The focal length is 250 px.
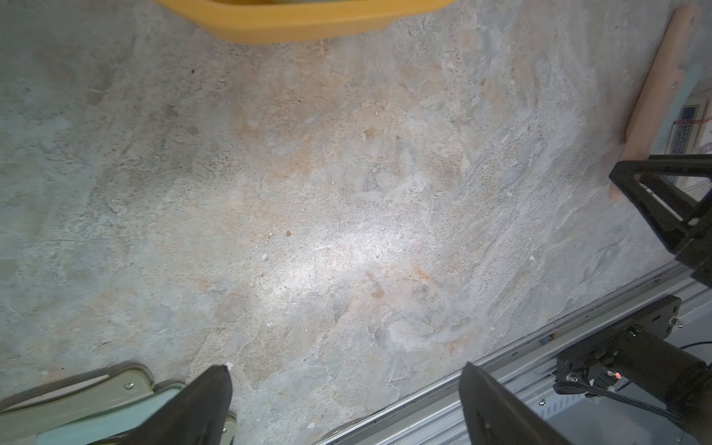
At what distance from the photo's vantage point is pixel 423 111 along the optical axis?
177mm

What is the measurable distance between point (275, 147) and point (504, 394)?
15.8 centimetres

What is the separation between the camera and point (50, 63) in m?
0.12

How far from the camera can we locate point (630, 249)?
0.30 metres

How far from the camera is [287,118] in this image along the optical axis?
0.15m

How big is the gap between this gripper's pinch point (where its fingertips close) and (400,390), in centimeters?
21.3

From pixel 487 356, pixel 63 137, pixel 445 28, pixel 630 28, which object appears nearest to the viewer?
pixel 63 137

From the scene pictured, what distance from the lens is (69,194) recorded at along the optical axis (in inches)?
5.44

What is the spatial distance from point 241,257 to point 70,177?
0.319 ft

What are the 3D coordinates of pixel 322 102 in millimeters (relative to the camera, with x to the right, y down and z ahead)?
(-16, -76, 157)

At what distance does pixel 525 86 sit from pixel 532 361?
30.2 cm

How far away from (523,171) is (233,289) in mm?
255

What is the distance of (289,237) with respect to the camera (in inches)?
7.09

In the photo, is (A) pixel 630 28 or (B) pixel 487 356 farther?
(B) pixel 487 356

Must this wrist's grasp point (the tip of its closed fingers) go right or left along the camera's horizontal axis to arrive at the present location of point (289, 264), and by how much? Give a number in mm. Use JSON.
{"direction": "left", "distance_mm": 44}

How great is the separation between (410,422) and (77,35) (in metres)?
0.39

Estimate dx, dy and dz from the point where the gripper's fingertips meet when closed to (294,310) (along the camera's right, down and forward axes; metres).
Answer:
(-0.042, 0.008, 0.106)

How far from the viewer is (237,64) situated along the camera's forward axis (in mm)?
139

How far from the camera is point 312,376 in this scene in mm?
228

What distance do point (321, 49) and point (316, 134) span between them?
0.04m

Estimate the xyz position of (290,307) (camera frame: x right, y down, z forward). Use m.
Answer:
(-0.045, 0.056, 0.199)

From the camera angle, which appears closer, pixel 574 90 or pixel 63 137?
pixel 63 137

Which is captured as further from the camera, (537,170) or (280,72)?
(537,170)

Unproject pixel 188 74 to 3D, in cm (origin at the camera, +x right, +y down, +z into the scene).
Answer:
(-8.6, -8.0, 13.5)

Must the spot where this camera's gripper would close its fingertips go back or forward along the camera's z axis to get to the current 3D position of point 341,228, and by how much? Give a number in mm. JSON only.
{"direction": "forward", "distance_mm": 94}

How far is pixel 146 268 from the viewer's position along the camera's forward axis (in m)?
0.16

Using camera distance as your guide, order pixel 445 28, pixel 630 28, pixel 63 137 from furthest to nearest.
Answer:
pixel 630 28
pixel 445 28
pixel 63 137
